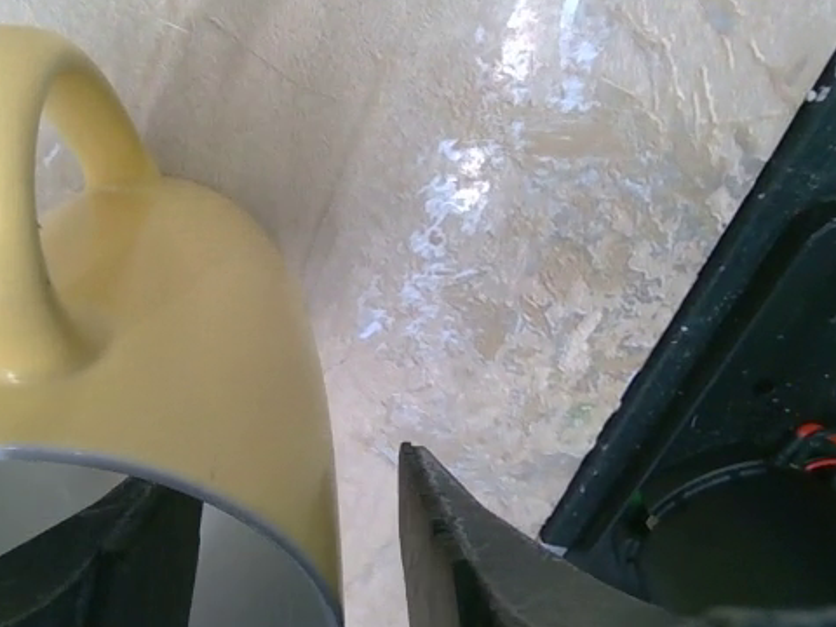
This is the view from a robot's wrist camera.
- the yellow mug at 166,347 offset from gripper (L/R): Left by 16 millimetres.
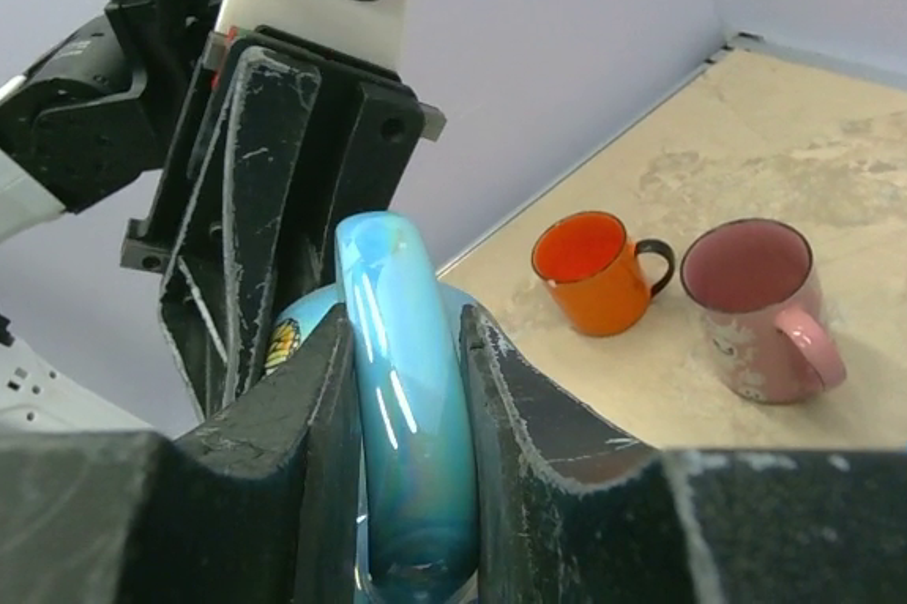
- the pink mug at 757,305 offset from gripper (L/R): Right by 222 millimetres.
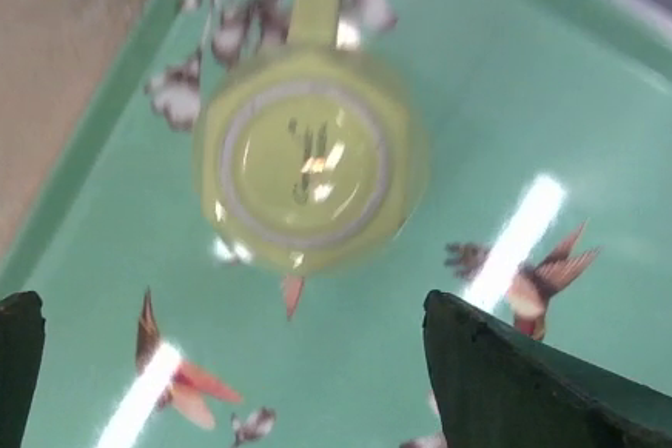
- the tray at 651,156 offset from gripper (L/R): Right by 175 millimetres.
